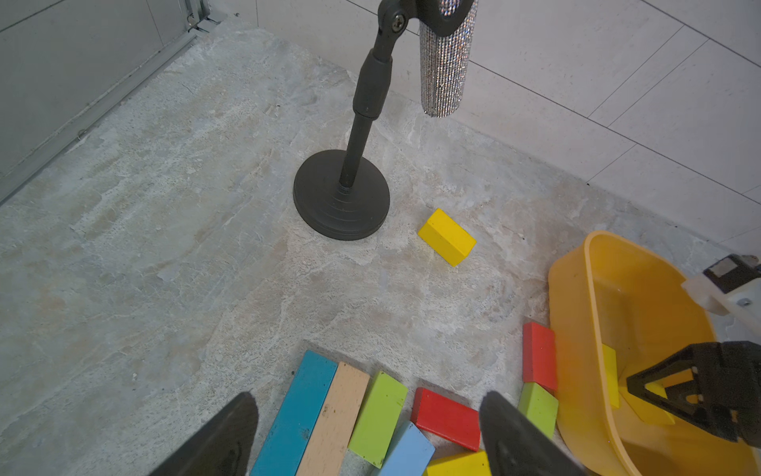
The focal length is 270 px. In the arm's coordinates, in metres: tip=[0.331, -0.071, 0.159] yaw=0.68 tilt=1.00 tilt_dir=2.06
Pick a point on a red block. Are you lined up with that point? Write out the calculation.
Red block: pixel (442, 417)
Going straight down, the gripper lands at: (323, 402)
Gap right in the image ~ 0.101 m
Gap up in the image ~ -0.011 m
Image right, in the arm's axes = (cos(yaw), sin(yaw)) = (cos(0.68), sin(0.68)) = (0.778, 0.629)
Image up, in the arm's axes = (-sin(yaw), cos(yaw)) = (-0.629, 0.778)
Move = gap right * image right + gap up * image up = 0.101 * (0.778, 0.629) + (-0.011) * (-0.629, 0.778) = (0.085, 0.055) m
New position = tip + move = (0.331, -0.071) + (0.085, 0.055) = (0.416, -0.016) m
Length of the move = sqrt(0.085**2 + 0.055**2) = 0.101 m
Lined up (within 0.02 m)? 0.101 >= 0.02, so no
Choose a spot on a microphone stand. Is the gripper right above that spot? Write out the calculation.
Microphone stand: pixel (342, 197)
Going straight down, the gripper lands at: (323, 402)
Gap right in the image ~ 0.004 m
Gap up in the image ~ 0.182 m
Image right, in the arm's axes = (cos(yaw), sin(yaw)) = (cos(0.68), sin(0.68)) = (0.778, 0.629)
Image up, in the arm's axes = (-sin(yaw), cos(yaw)) = (-0.629, 0.778)
Move = gap right * image right + gap up * image up = 0.004 * (0.778, 0.629) + 0.182 * (-0.629, 0.778) = (-0.111, 0.144) m
New position = tip + move = (0.331, -0.071) + (-0.111, 0.144) = (0.220, 0.073) m
Length of the move = sqrt((-0.111)**2 + 0.144**2) = 0.182 m
Lined up (within 0.02 m)? 0.182 >= 0.02, so no
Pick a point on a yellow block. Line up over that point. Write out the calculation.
Yellow block: pixel (442, 233)
Going straight down, the gripper lands at: (323, 402)
Gap right in the image ~ 0.115 m
Gap up in the image ~ 0.150 m
Image right, in the arm's axes = (cos(yaw), sin(yaw)) = (cos(0.68), sin(0.68)) = (0.778, 0.629)
Image up, in the arm's axes = (-sin(yaw), cos(yaw)) = (-0.629, 0.778)
Move = gap right * image right + gap up * image up = 0.115 * (0.778, 0.629) + 0.150 * (-0.629, 0.778) = (-0.005, 0.189) m
New position = tip + move = (0.331, -0.071) + (-0.005, 0.189) = (0.326, 0.118) m
Length of the move = sqrt((-0.005)**2 + 0.189**2) = 0.189 m
Lined up already (within 0.02 m)? 0.189 >= 0.02, so no
